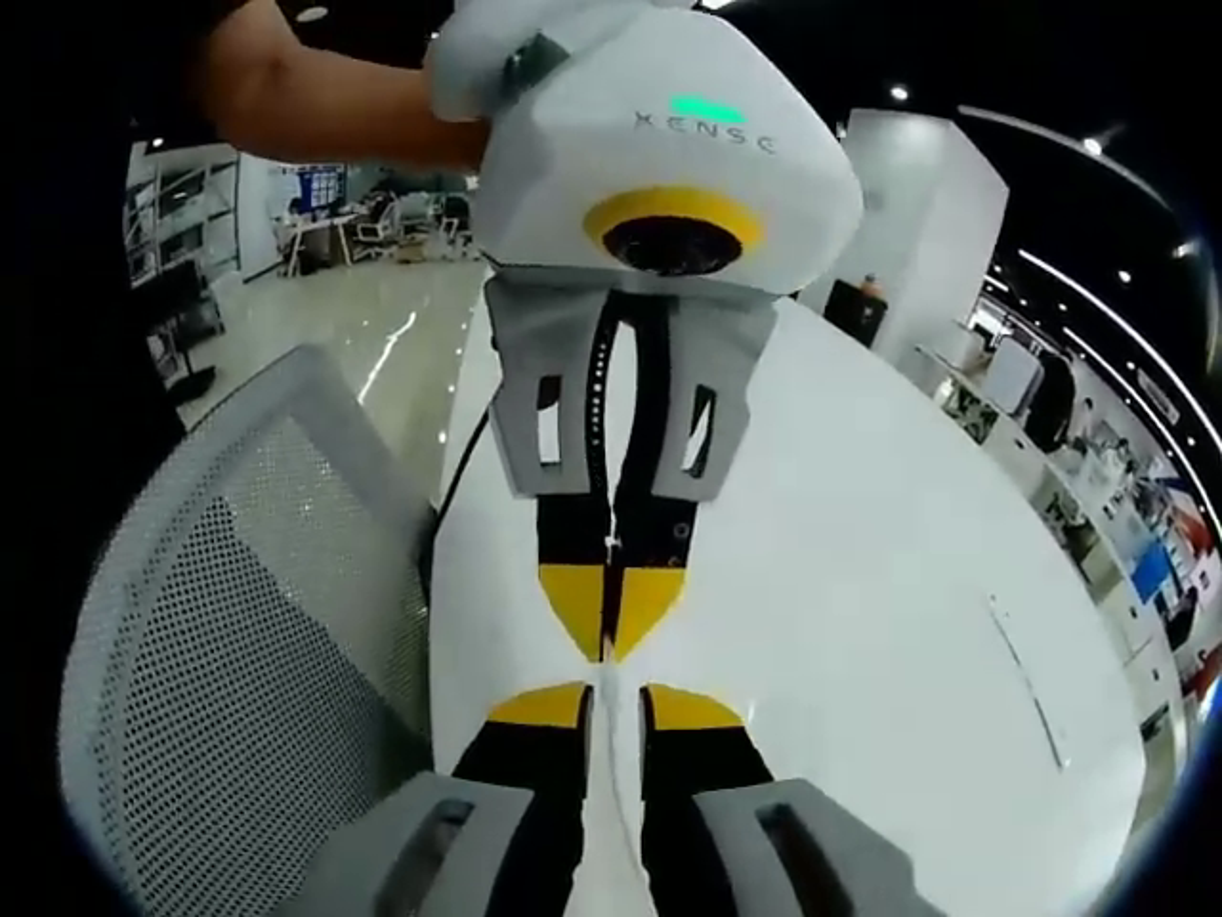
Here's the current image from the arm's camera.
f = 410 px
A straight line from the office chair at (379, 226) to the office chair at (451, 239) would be 993 mm long.
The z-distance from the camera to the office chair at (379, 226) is 3544 mm.
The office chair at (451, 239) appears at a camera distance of 3997 mm.
